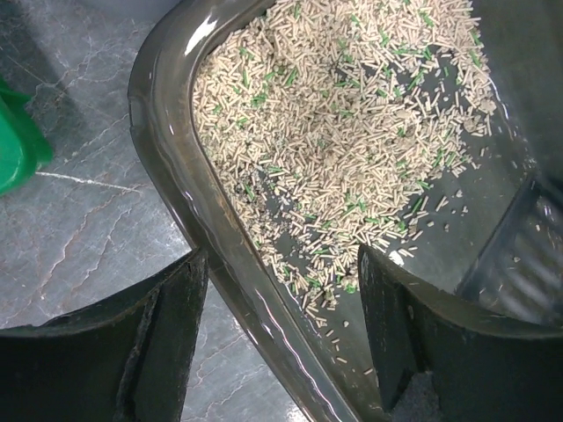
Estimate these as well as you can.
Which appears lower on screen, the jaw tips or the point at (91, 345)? In the 2D image, the point at (91, 345) appears lower than the jaw tips.
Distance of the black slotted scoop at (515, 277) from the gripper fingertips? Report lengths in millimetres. It measures 241 mm.
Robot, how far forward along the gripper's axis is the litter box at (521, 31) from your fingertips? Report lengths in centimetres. About 15.4 cm.
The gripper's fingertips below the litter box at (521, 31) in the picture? Yes.
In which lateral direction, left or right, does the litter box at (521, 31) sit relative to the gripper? Easy: right.
